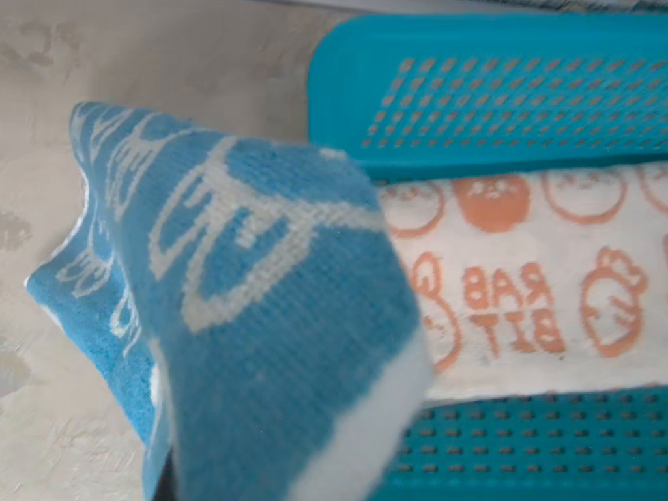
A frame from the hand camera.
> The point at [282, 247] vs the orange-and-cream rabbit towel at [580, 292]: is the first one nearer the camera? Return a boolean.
true
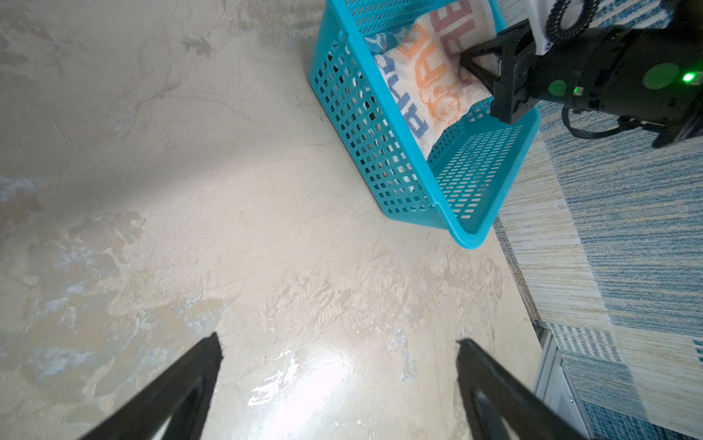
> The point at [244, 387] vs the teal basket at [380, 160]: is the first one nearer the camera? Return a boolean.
true
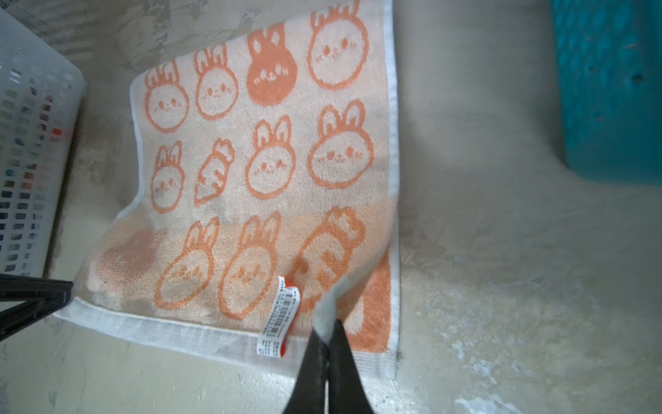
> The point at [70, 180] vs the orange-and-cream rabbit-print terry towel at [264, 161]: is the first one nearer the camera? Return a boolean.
false
